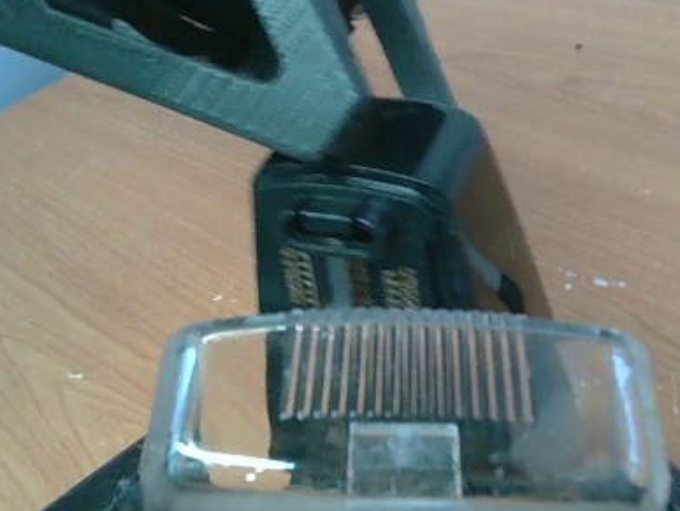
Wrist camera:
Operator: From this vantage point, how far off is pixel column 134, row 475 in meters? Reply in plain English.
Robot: The distance between the lens and pixel column 134, row 475 is 0.080 metres.
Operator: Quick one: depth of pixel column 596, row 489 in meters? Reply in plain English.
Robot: Seen from the camera, pixel column 596, row 489 lies at a depth of 0.065 metres.
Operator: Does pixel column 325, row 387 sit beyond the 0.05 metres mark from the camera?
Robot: Yes.
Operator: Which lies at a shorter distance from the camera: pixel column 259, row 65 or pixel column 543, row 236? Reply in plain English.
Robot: Checking pixel column 259, row 65 against pixel column 543, row 236, the one with less depth is pixel column 259, row 65.
